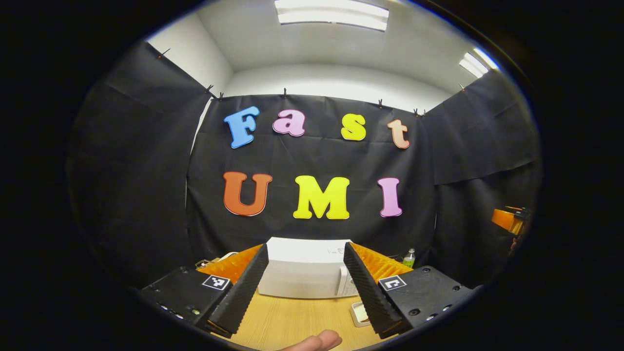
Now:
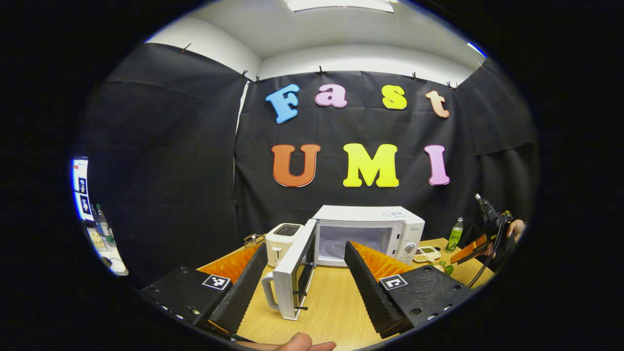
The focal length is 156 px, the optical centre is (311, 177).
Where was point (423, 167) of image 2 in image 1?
[375, 200]
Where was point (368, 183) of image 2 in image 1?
[318, 215]
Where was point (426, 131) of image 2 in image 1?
[382, 163]
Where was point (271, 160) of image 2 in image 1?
[222, 187]
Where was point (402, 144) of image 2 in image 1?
[356, 177]
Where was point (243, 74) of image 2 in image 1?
[208, 89]
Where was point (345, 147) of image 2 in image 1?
[297, 179]
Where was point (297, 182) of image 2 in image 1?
[247, 211]
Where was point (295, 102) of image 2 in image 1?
[253, 127]
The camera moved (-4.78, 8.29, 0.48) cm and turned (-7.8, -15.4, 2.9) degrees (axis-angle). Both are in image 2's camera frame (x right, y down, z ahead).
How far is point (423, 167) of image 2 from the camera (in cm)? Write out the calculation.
In image 1: (375, 200)
Lens distortion: too large to triangulate
Estimated depth ~ 76.8 cm
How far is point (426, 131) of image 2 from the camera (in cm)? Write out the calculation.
In image 1: (382, 163)
Lens distortion: too large to triangulate
Estimated depth ~ 77.3 cm
